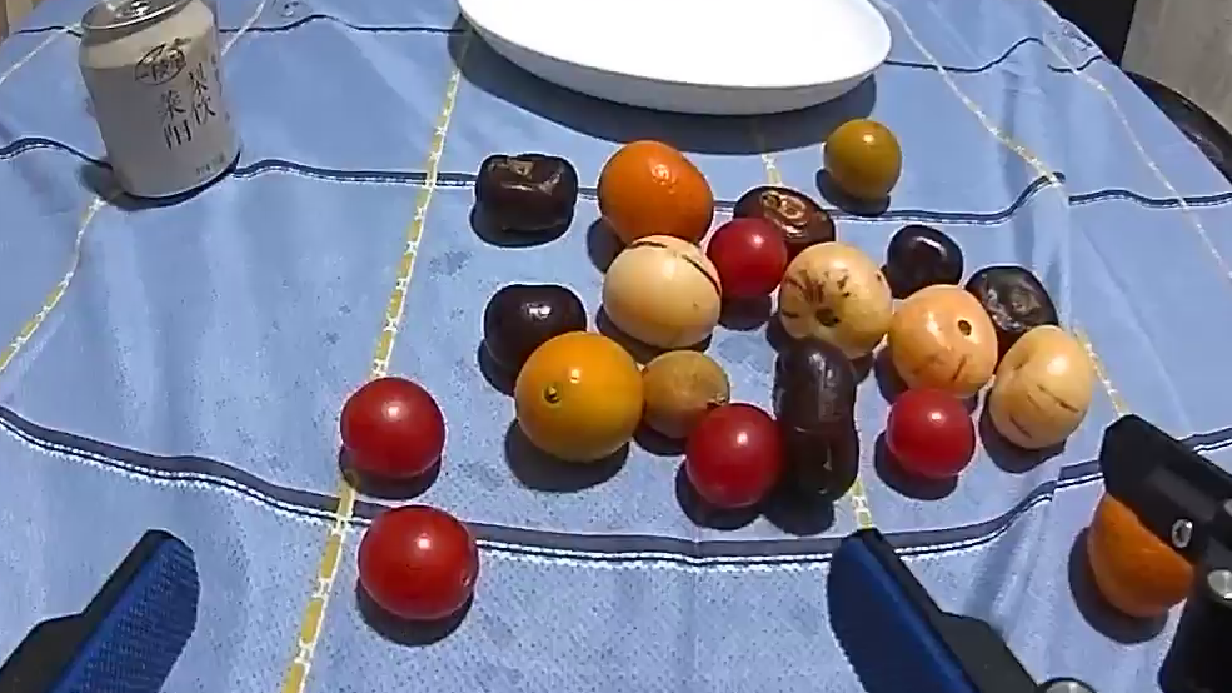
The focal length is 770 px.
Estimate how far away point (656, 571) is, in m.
0.204
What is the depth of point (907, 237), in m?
0.275
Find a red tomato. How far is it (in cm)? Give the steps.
Pixel: (420, 559)
Endpoints: (358, 562), (477, 562)
Apparent size = 477 - 358 = 119 px
Real size ≈ 3.0 cm
Depth = focal length · real size / apparent size = 770 · 3.0 / 119 = 19.4 cm
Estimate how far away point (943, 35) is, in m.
0.475
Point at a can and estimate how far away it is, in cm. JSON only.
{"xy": [149, 56], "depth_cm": 28.2}
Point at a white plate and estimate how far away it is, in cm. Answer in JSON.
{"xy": [636, 18], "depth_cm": 45.3}
